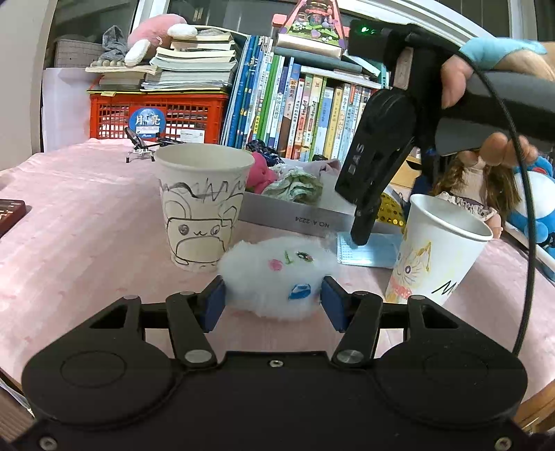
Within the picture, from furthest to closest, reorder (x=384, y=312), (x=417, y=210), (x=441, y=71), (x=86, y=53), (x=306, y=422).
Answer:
(x=86, y=53) > (x=417, y=210) > (x=441, y=71) > (x=384, y=312) > (x=306, y=422)

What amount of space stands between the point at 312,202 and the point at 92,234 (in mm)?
259

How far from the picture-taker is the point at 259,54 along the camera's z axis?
49.0 cm

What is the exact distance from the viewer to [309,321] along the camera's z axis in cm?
17.0

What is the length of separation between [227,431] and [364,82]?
0.65 m

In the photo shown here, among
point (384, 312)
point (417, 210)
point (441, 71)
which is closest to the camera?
point (384, 312)

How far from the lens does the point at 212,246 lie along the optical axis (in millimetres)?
190

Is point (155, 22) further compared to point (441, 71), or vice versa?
point (155, 22)

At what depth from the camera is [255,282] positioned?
135 mm

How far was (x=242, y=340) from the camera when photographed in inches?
5.78

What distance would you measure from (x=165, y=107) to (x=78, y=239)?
0.43 metres

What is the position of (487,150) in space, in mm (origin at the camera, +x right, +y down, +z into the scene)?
(141, -46, 125)

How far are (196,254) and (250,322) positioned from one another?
0.217 ft

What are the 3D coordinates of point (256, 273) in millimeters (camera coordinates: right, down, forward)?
(-11, 29, 138)

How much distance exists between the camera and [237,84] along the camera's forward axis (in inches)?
20.53

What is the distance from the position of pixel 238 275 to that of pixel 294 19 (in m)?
0.68

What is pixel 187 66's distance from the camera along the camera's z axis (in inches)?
18.61

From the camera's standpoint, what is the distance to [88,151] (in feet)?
1.44

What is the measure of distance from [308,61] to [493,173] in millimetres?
489

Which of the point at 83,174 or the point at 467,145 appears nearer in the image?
the point at 467,145

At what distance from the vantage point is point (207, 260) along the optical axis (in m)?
0.20

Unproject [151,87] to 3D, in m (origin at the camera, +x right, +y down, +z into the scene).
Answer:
(-0.282, -0.296, 0.482)

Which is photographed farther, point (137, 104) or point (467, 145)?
point (137, 104)
